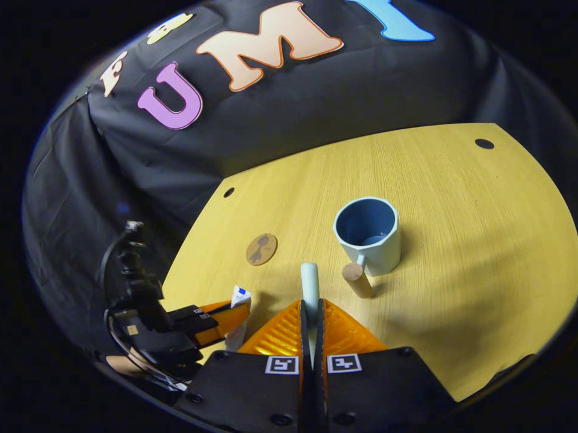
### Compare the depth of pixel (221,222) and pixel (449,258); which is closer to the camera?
pixel (449,258)

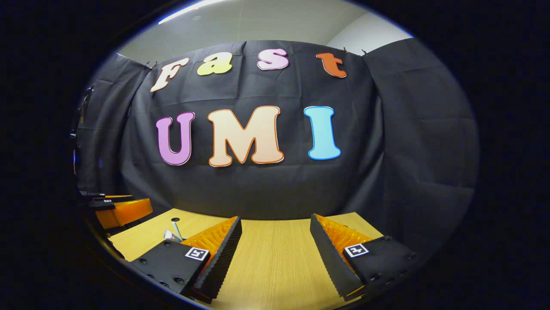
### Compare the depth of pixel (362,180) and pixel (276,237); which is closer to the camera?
pixel (276,237)

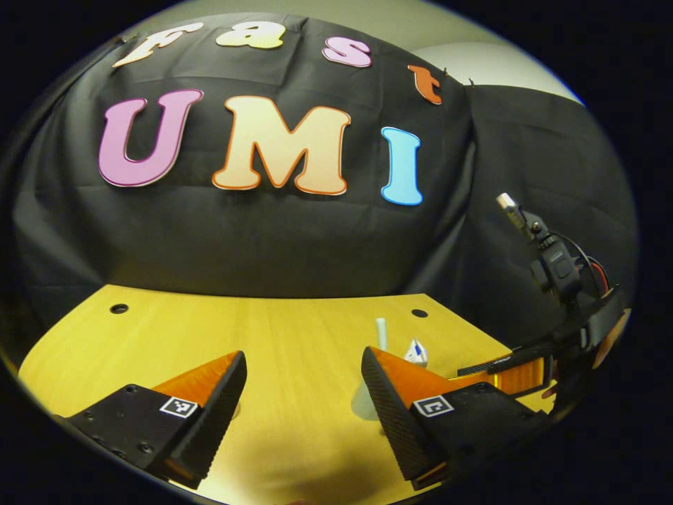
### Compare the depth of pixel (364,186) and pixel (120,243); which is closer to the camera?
pixel (120,243)

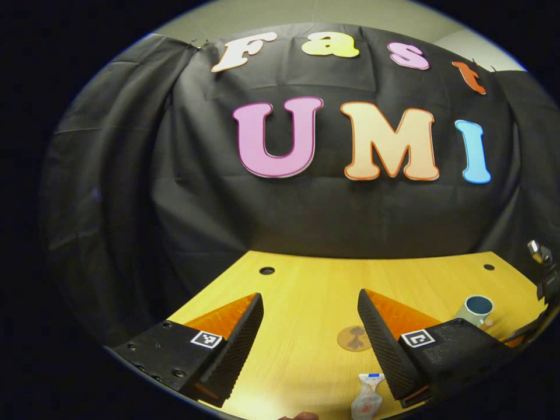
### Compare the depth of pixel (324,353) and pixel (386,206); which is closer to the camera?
pixel (324,353)

